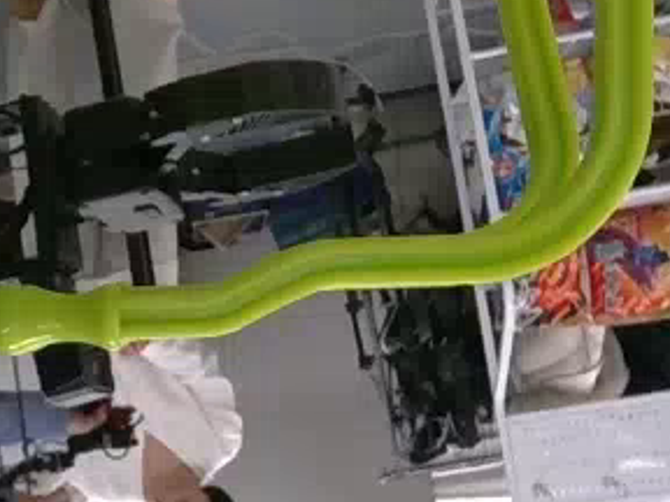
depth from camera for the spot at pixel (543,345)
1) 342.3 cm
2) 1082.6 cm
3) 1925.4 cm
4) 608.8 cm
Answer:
1
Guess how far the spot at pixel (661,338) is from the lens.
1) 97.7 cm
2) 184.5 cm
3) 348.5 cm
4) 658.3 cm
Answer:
3
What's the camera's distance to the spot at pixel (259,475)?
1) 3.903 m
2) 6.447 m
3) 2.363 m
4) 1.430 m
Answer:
1
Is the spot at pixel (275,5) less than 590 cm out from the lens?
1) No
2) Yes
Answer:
2
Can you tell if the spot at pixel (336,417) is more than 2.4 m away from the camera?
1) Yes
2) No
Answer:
1
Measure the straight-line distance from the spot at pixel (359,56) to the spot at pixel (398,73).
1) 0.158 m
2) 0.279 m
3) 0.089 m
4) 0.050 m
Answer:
2
